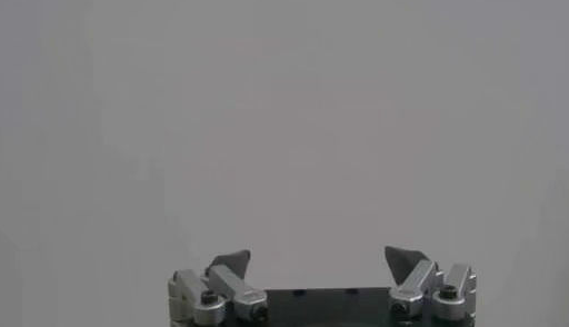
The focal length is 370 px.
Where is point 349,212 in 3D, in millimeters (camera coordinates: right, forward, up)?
(97, 535, -73)

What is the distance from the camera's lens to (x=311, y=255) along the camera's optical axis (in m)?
0.53

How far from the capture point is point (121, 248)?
542 millimetres

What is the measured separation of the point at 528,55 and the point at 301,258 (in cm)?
47.7

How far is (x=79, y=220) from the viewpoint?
0.55 metres

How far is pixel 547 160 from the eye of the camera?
1.748ft

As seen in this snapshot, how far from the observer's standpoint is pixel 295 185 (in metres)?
0.54

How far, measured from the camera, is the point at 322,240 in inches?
20.87

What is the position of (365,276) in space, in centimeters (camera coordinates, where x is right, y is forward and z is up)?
(11.8, 52.0, -16.4)

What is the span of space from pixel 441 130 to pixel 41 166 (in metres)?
0.60

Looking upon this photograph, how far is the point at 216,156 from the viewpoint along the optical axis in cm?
54.8

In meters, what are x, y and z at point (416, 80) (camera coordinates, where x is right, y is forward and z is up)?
(0.203, 0.554, 0.127)

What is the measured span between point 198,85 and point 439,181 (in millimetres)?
390

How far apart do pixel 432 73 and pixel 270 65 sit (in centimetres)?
24.9

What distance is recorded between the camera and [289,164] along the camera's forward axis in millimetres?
544

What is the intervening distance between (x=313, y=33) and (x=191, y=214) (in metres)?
0.33

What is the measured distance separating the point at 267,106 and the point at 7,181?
0.40 meters

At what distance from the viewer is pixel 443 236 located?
1.741ft
